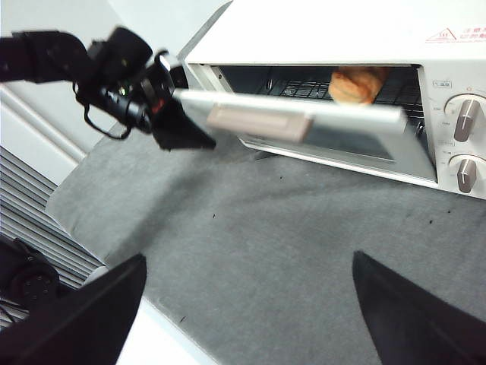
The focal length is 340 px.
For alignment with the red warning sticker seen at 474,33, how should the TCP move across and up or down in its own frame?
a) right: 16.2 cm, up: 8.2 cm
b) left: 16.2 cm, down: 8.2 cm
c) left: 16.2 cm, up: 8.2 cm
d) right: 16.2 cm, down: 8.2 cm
a
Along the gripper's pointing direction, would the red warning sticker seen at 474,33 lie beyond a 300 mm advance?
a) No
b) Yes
a
